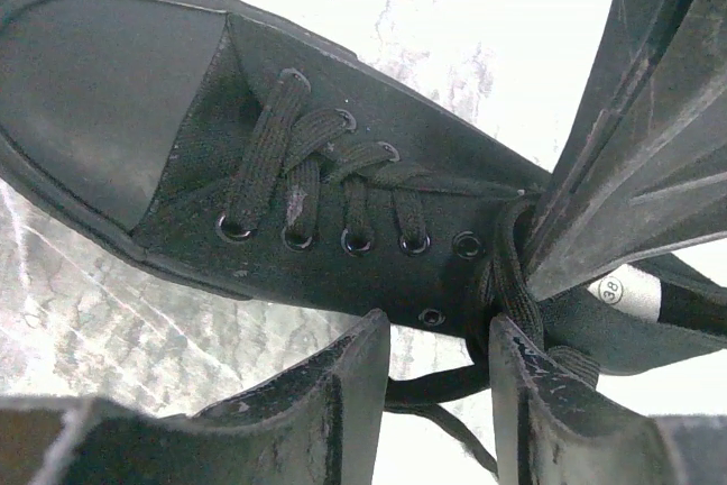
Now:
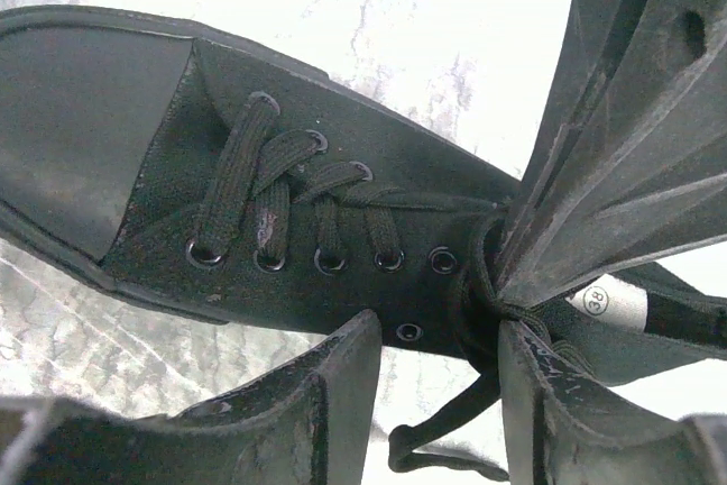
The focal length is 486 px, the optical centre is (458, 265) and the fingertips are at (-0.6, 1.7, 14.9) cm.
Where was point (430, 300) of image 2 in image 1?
[453, 285]
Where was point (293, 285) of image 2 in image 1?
[319, 264]
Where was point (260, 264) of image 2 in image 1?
[288, 241]
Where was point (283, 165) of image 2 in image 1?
[313, 143]
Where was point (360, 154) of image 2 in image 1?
[387, 135]
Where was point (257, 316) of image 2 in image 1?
[281, 293]
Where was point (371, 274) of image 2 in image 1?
[397, 257]
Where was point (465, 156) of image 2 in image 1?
[488, 142]
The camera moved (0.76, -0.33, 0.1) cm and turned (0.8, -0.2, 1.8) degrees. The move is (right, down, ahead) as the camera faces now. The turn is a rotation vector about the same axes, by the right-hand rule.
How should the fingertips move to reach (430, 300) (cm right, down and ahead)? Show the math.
Same point in image 1: (453, 285)
Lens distortion: small
With the camera's turn undone = (453, 285) rotated by (-0.8, 0.2, -1.8) degrees = (455, 292)
Parallax in x = 455 - 430 = 25 px
Pixels from centre = 455 - 458 = -3 px
Depth = (focal length * move right - pixels from centre * move ahead) / parallax = (486 * 0.76 - (-3) * 0.1) / 25 = (369.36 - (-0.3)) / 25 = 369.66 / 25 = 14.8 cm
Right of the camera = (x - centre x) * depth / focal length = (430 - 458) * 14.8 / 486 = -0.9 cm
Down from the camera = (y - centre y) * depth / focal length = (300 - 265) * 14.8 / 486 = 1.1 cm
Offset = (right, down, depth) - fingertips = (-0.9, 1.1, 14.8) - (-0.6, 1.7, 14.9) = (-0.3, -0.6, -0.1) cm
Between the fingers? yes
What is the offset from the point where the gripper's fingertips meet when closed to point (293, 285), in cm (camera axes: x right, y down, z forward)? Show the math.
Same point in image 1: (319, 264)
Lens distortion: small
With the camera's turn undone = (319, 264) rotated by (-0.8, 0.2, -1.8) degrees = (321, 275)
Parallax in x = 321 - 293 = 28 px
Pixels from centre = 321 - 458 = -137 px
Depth = (focal length * move right - pixels from centre * move ahead) / parallax = (486 * 0.76 - (-137) * 0.1) / 28 = (369.36 - (-13.7)) / 28 = 383.06 / 28 = 13.7 cm
Right of the camera = (x - centre x) * depth / focal length = (293 - 458) * 13.7 / 486 = -4.7 cm
Down from the camera = (y - centre y) * depth / focal length = (285 - 265) * 13.7 / 486 = 0.6 cm
Offset = (right, down, depth) - fingertips = (-4.7, 0.6, 13.7) - (-0.6, 1.7, 14.9) = (-4.1, -1.1, -1.2) cm
Between the fingers? maybe
